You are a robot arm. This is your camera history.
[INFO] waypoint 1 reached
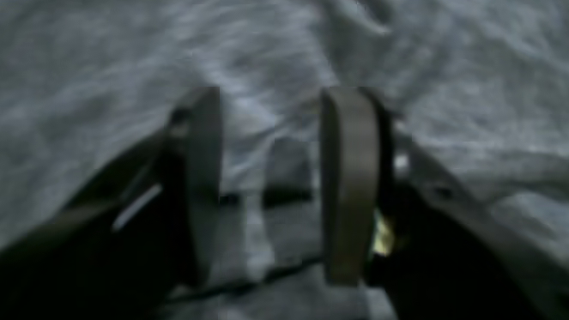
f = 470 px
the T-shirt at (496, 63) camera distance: 18.3 centimeters.
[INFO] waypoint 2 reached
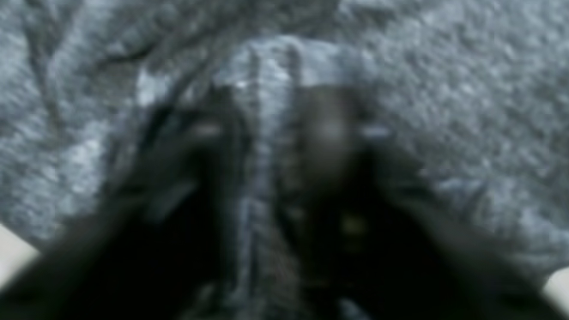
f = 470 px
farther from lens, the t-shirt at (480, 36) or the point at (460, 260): The t-shirt at (480, 36).
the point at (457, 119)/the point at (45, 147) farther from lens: The point at (45, 147).
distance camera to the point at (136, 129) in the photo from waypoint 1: 19.1 centimeters.
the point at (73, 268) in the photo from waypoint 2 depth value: 6.7 centimeters.
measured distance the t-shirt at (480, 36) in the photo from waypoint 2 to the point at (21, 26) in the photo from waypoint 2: 13.7 centimeters.
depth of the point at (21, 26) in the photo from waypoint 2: 14.7 centimeters.
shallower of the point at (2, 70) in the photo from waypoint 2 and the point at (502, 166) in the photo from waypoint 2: The point at (502, 166) in the photo from waypoint 2.
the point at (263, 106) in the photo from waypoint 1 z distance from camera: 18.7 centimeters.
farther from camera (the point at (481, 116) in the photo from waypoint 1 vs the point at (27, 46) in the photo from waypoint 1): The point at (27, 46) in the photo from waypoint 1.
